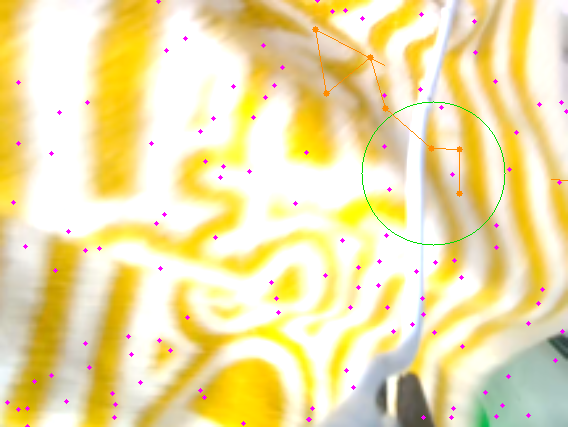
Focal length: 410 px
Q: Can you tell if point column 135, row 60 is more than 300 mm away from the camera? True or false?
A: False
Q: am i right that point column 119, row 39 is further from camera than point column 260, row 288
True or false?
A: False
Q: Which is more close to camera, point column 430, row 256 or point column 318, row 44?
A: Should be point column 430, row 256.
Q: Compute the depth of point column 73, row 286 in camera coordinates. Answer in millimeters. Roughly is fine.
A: It's roughly 142 mm from the lens.
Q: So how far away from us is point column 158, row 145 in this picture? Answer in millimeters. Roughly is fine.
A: Approximately 131 mm.
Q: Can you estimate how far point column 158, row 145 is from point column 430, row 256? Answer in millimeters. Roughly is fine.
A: The distance is about 93 mm.
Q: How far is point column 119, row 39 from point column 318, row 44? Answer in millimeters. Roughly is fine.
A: 71 mm
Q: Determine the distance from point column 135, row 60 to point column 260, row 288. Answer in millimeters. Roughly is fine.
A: About 78 mm, straight-line.
